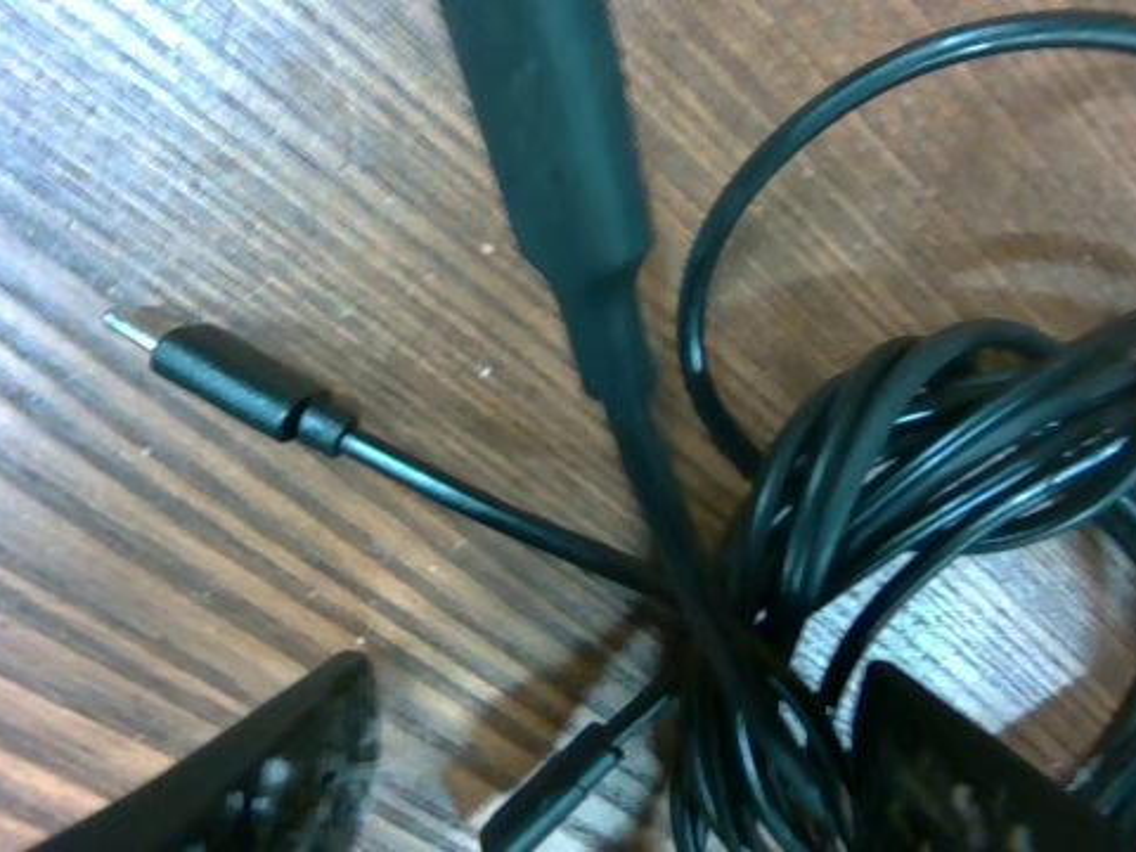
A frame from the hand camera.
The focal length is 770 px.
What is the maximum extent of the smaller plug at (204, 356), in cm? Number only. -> 3.0
